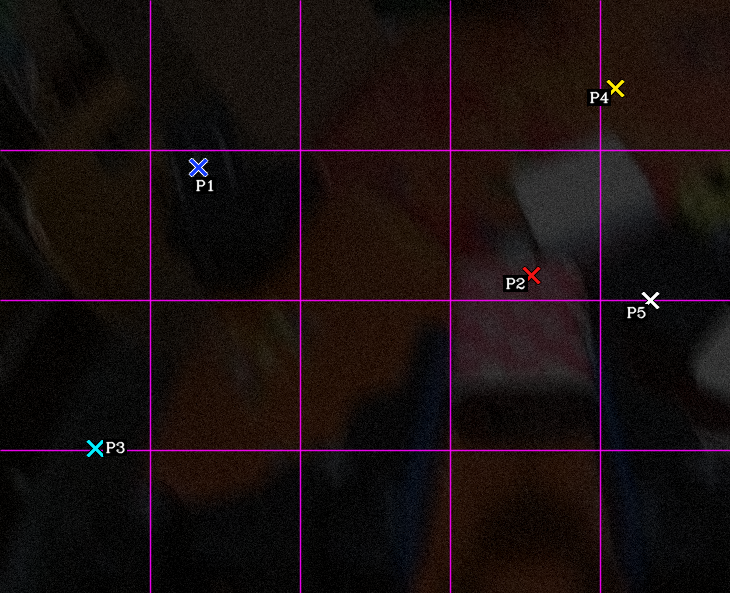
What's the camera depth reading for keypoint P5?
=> Roughly 8 inches from the viewpoint.
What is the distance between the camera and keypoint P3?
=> It's 16 inches away.
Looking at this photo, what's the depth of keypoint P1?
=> 17 inches.
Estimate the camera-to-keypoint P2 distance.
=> That's 5 inches.
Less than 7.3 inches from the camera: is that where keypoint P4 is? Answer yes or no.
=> no
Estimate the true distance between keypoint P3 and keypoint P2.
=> Estimated: 15 inches.
